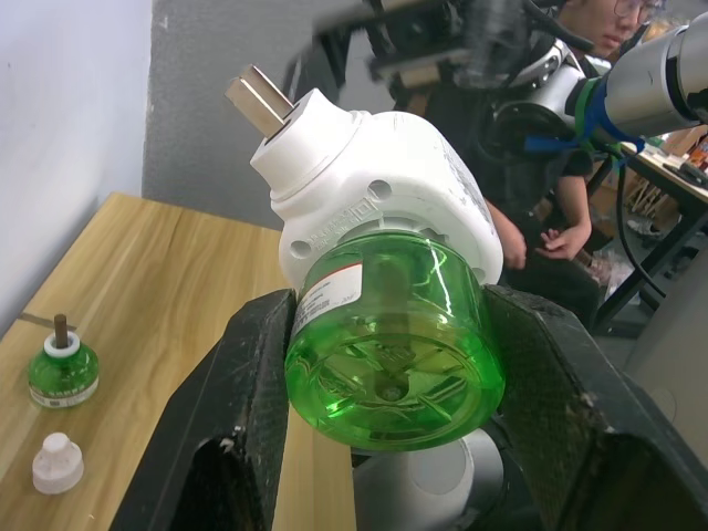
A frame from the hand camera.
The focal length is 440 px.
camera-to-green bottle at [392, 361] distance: 0.080 metres
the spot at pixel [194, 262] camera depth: 0.401 metres
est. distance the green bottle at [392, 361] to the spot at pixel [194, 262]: 0.358 metres
